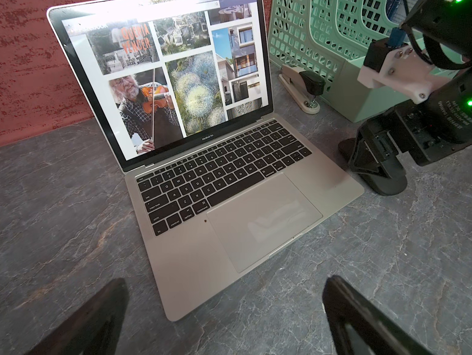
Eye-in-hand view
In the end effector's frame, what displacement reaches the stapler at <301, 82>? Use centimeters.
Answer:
16.0 right, then 4.7 up, then 40.2 forward
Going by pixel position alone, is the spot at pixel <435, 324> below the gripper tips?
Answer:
yes
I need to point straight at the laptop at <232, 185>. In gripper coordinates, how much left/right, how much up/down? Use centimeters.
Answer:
1.1 right, then 7.3 down
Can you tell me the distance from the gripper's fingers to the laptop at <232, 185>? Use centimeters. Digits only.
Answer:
22.1
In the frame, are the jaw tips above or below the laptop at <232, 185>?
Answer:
below
